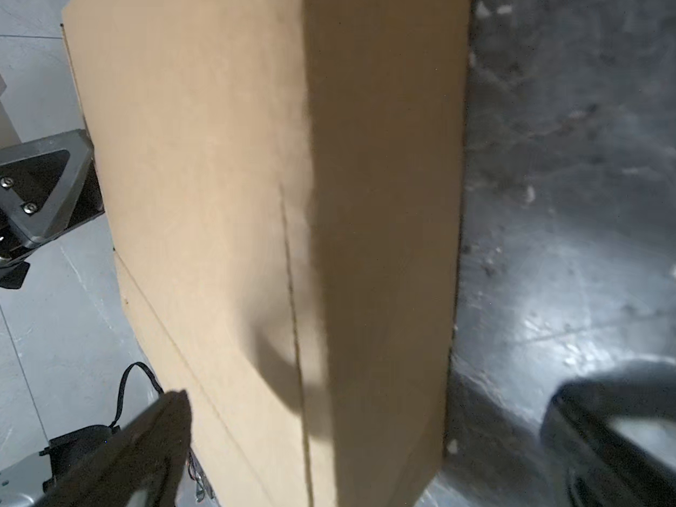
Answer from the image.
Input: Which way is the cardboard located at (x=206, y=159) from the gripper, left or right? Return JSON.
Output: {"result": "left"}
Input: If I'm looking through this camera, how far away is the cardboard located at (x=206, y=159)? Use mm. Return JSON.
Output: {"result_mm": 96}
